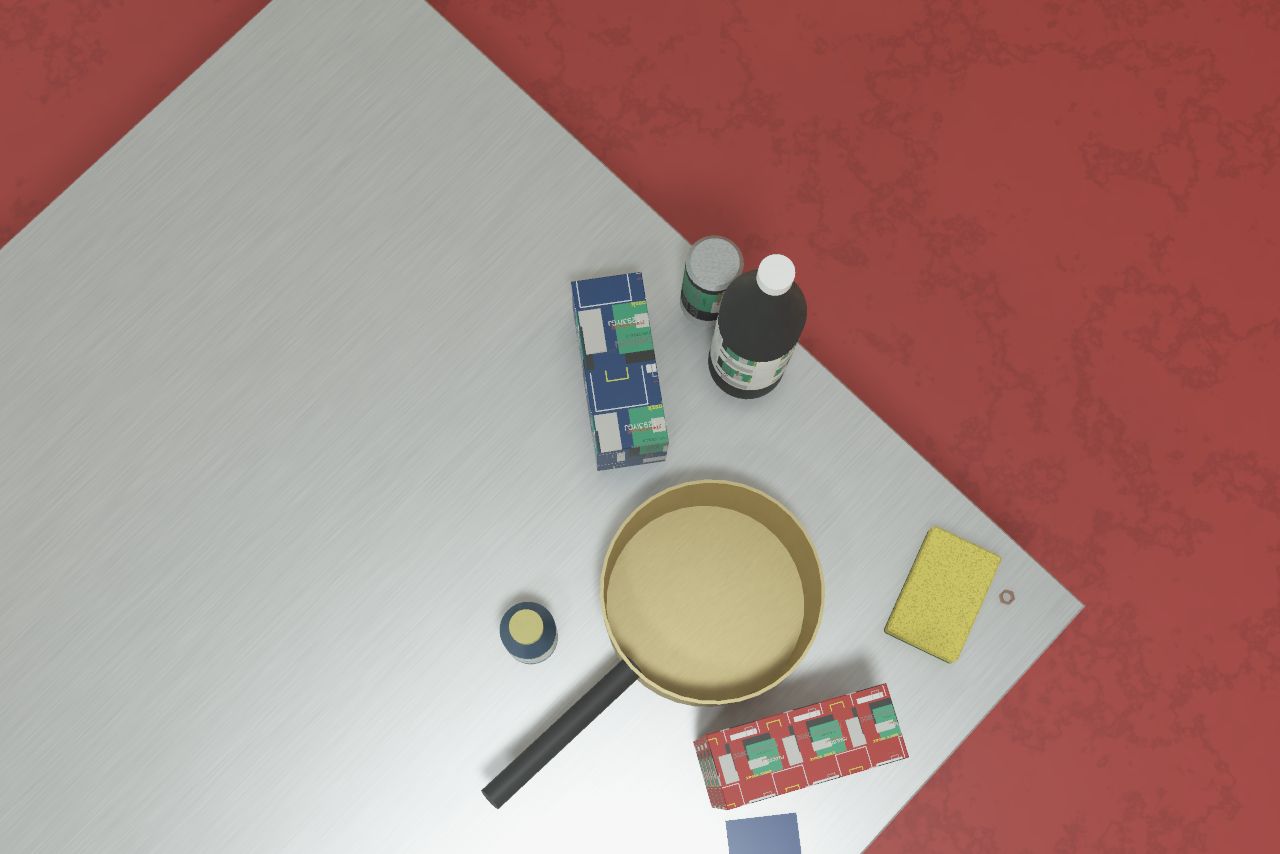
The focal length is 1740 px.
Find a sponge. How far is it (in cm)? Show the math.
Pixel: (942, 595)
Endpoints: (918, 648), (967, 541)
Span in pixels = √((967 − 918)² + (648 − 541)²) = 118 px
True span ≈ 11.2 cm
Distance from the camera = focal length × true span / span in pixels = 1740 × 11.2 / 118 = 165.2 cm
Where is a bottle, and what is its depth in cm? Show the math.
Pixel: (757, 329)
Endpoints: (719, 309), (796, 342)
Span in pixels = √((796 − 719)² + (342 − 309)²) = 84 px
True span ≈ 7.3 cm
Distance from the camera = focal length × true span / span in pixels = 1740 × 7.3 / 84 = 151.2 cm
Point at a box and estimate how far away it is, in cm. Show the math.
Pixel: (619, 371)
Endpoints: (605, 277), (634, 465)
Span in pixels = √((634 − 605)² + (465 − 277)²) = 190 px
True span ≈ 17.8 cm
Distance from the camera = focal length × true span / span in pixels = 1740 × 17.8 / 190 = 163.0 cm
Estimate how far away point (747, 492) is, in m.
1.571
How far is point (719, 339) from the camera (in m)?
1.566
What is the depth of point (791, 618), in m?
1.646
